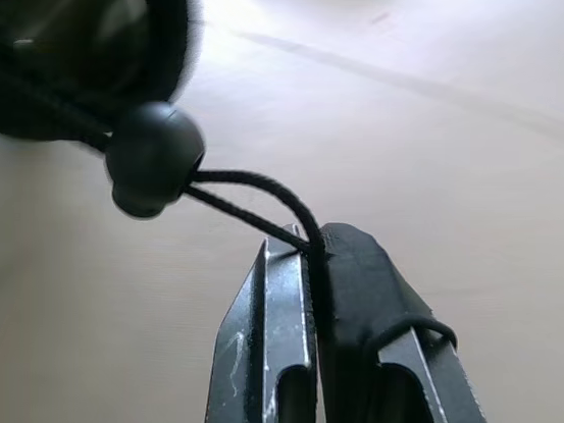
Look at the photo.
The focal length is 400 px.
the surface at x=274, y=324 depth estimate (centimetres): 6.2
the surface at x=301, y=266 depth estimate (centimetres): 7.3
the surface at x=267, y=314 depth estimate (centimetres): 6.4
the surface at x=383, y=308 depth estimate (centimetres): 6.4
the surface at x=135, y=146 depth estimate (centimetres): 7.2
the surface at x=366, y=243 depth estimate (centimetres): 8.0
